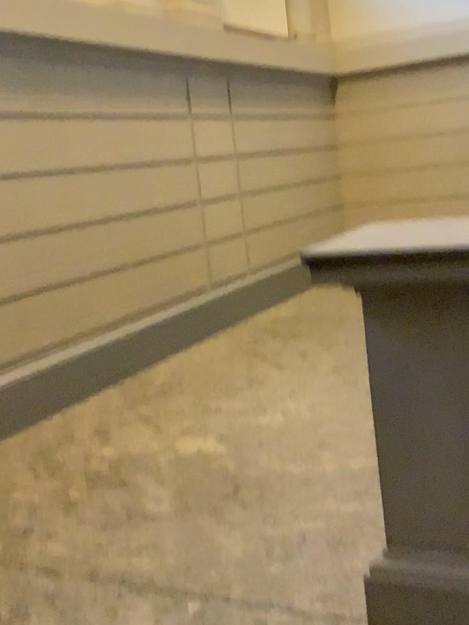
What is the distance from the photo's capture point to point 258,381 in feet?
14.1

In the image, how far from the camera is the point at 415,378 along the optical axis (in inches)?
65.3

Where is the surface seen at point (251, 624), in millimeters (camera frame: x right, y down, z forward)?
(45, 791, 2100)

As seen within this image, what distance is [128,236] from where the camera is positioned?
4.84 metres

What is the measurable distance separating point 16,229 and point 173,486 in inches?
65.8

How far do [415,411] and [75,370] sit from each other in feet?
9.68

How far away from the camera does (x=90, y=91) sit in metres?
4.54

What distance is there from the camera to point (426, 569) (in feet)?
5.65

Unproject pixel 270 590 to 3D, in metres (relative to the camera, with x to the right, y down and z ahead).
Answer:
(0.10, 0.76, 2.24)

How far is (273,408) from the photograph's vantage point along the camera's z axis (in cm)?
381

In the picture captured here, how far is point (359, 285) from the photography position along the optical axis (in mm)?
1611

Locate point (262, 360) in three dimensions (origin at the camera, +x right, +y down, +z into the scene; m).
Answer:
(0.17, 0.28, 4.78)

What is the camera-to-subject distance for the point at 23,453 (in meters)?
3.62

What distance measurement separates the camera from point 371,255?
1573 mm

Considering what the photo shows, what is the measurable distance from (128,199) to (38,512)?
92.6 inches

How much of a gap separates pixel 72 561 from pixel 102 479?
0.64 m

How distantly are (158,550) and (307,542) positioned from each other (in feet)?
1.54
